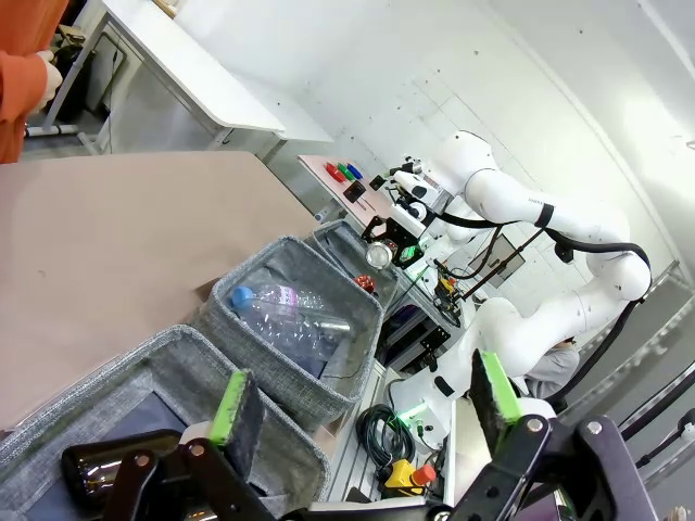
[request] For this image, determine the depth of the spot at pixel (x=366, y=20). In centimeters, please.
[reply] 271.0
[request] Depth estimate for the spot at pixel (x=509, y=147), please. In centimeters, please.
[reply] 297.5
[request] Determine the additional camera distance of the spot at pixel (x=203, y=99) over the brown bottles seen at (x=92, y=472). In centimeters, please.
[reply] 91.6
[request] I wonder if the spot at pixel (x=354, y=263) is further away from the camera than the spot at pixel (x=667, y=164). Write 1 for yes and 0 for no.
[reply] 0
